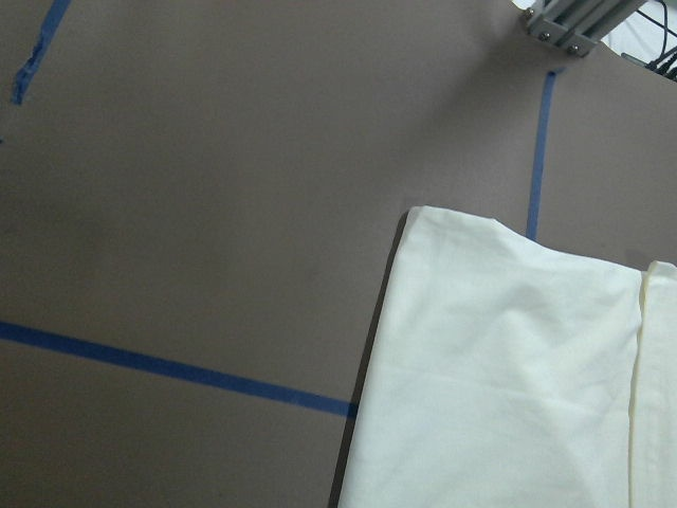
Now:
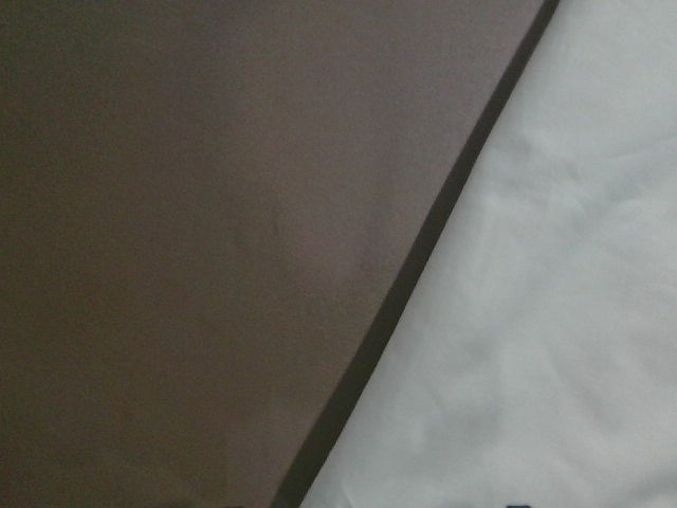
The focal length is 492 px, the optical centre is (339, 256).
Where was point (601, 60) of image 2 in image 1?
out of view
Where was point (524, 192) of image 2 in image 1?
out of view
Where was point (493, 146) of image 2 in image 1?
out of view
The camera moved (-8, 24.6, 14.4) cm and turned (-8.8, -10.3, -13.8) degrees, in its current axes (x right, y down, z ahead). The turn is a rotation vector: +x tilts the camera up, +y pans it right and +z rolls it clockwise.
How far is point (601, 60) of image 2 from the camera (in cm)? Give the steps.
Match in image 1: out of view, so can't triangulate
Depth by eye ≈ 18.7 cm
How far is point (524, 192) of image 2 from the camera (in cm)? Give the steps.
Match in image 1: out of view, so can't triangulate
Depth by eye ≈ 18.0 cm
